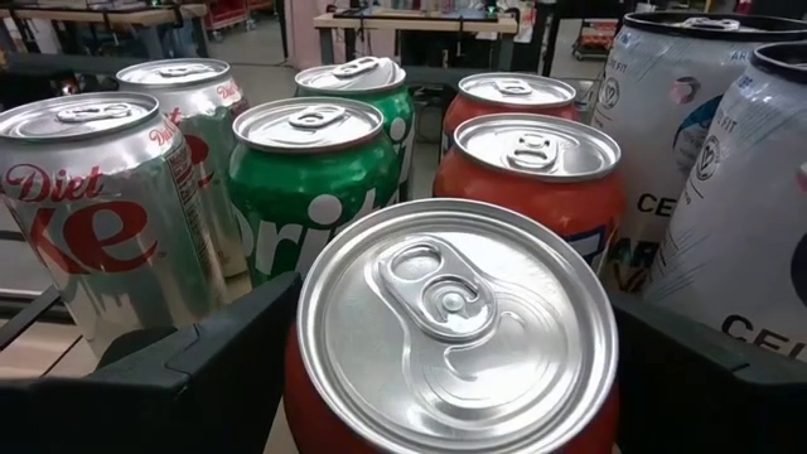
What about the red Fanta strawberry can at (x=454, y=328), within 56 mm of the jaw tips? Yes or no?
Yes.
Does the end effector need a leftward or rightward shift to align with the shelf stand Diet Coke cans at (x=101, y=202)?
Left.
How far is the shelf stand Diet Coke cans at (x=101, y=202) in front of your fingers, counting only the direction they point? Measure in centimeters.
About 4.2 cm.
